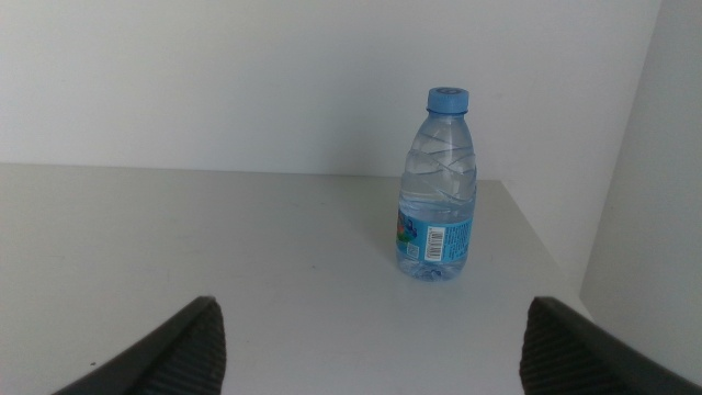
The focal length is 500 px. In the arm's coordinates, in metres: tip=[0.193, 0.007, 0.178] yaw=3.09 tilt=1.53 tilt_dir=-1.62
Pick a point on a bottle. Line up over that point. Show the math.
Bottle: pixel (437, 187)
Spot straight below the gripper: below the picture
Error right in the picture ≈ 0.067 m
Error up in the picture ≈ 0.283 m
Picture right, in the arm's axes = (cos(yaw), sin(yaw)) = (cos(3.09), sin(3.09)) = (-0.999, 0.052)
Picture up, in the arm's axes = (-sin(yaw), cos(yaw)) = (-0.052, -0.999)
Move = error right · picture right + error up · picture up = 0.067 · (-0.999, 0.052) + 0.283 · (-0.052, -0.999) = (-0.082, -0.279) m
New position = tip + move = (0.193, 0.007) + (-0.082, -0.279) = (0.111, -0.272) m
Distance to move = √((-0.082)² + (-0.279)²) = 0.291 m
Already lined up (within 0.02 m)? 0.291 ≥ 0.02, so no
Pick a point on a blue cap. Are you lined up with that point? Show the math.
Blue cap: pixel (446, 102)
Spot straight below the gripper: below the picture
Error right in the picture ≈ 0.065 m
Error up in the picture ≈ 0.285 m
Picture right, in the arm's axes = (cos(yaw), sin(yaw)) = (cos(3.09), sin(3.09)) = (-0.999, 0.052)
Picture up, in the arm's axes = (-sin(yaw), cos(yaw)) = (-0.052, -0.999)
Move = error right · picture right + error up · picture up = 0.065 · (-0.999, 0.052) + 0.285 · (-0.052, -0.999) = (-0.080, -0.281) m
New position = tip + move = (0.193, 0.007) + (-0.080, -0.281) = (0.113, -0.274) m
Distance to move = √((-0.080)² + (-0.281)²) = 0.292 m
Lined up (within 0.02 m)? 0.292 ≥ 0.02, so no
